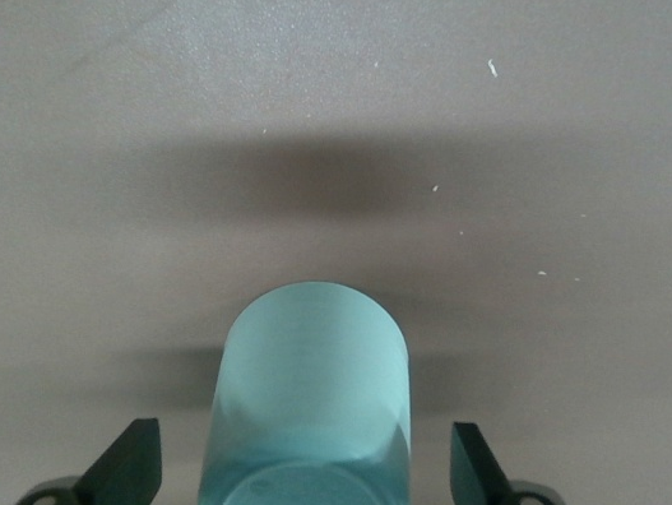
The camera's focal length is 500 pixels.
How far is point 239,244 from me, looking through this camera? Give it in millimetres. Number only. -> 188
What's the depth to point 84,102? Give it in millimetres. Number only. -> 172
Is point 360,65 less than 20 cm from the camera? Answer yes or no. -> Yes.
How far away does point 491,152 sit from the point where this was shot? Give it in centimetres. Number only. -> 17.7
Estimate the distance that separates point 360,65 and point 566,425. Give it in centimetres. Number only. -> 17.3
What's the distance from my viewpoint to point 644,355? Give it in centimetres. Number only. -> 20.2
